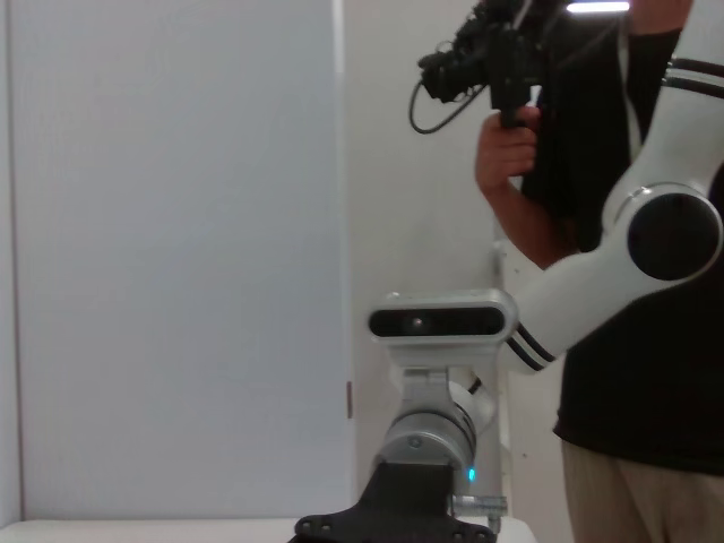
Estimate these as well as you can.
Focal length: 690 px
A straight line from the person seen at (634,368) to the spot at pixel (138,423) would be 58.5 centimeters long.
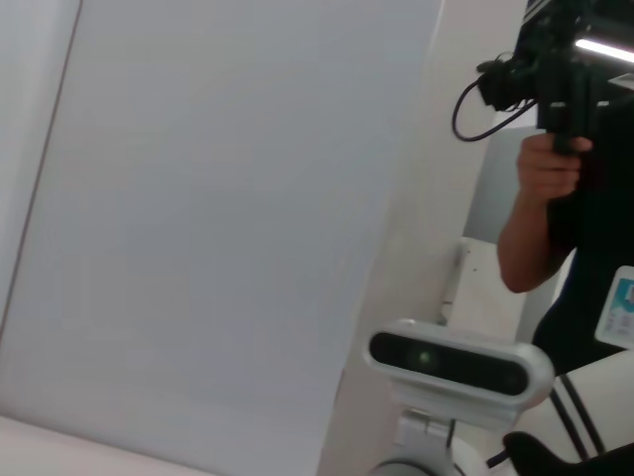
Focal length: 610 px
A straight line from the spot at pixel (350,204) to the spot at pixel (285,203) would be 7.0 centimeters long.
